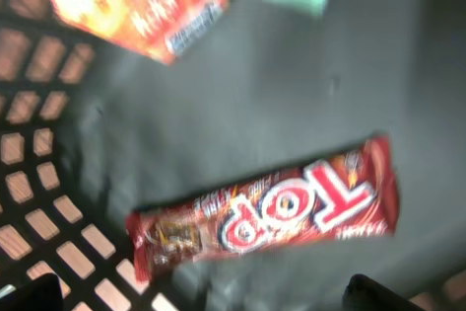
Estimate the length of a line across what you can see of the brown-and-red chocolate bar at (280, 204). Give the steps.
Physical size: about 17.5 cm
Edge pixels: (129, 234), (395, 183)
Apparent size = sqrt((395 - 129)^2 + (234 - 183)^2) = 271 px
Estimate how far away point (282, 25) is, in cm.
17.1
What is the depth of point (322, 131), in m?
0.180
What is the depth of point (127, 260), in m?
0.239
